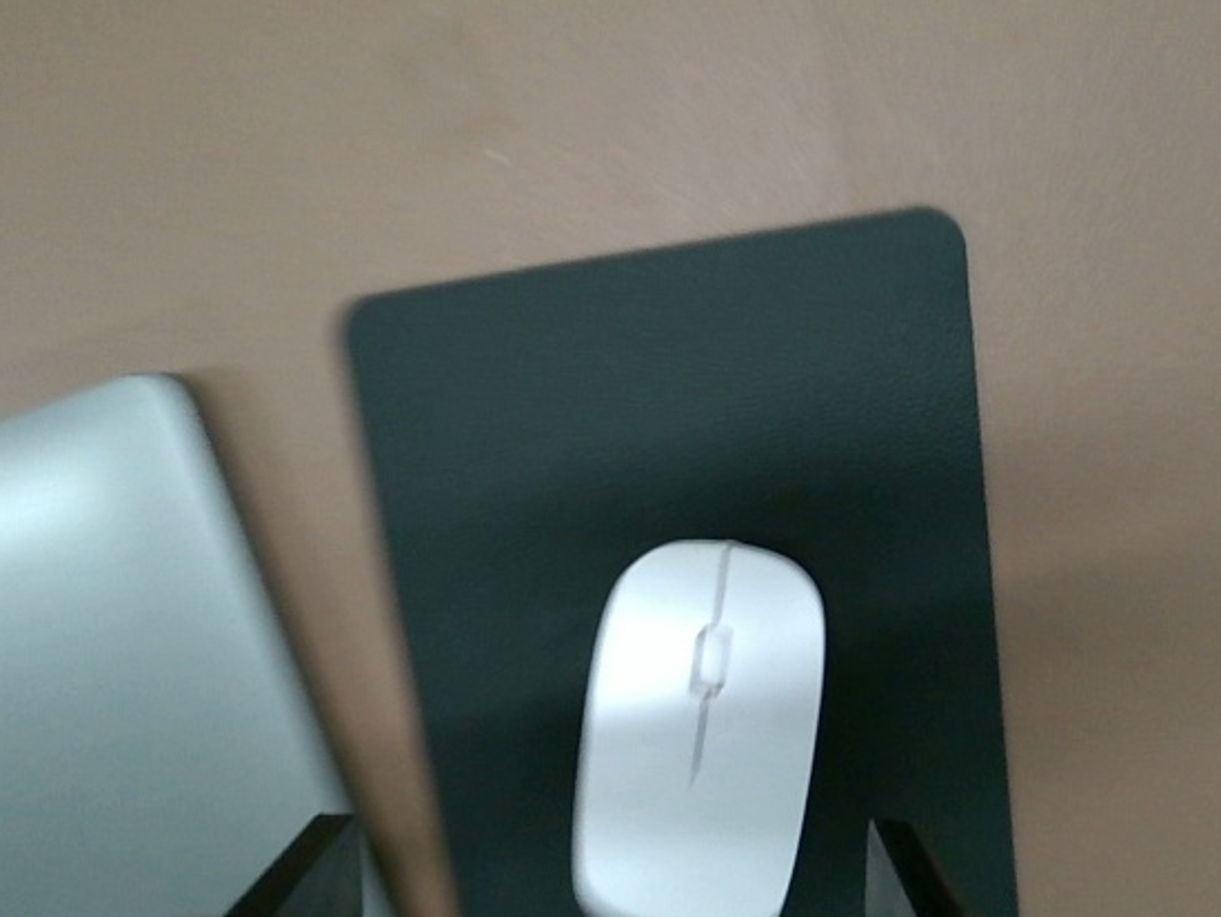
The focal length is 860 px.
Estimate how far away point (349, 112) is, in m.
0.211
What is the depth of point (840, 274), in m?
0.208
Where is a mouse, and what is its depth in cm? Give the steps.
Location: (711, 642)
Edge pixels: (583, 728), (812, 760)
Size in the image = √((812 − 583)² + (760 − 728)²) = 231 px
Actual size ≈ 6.1 cm
Distance = focal length × actual size / size in the image = 860 × 6.1 / 231 = 22.7 cm
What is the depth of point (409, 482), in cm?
22.6
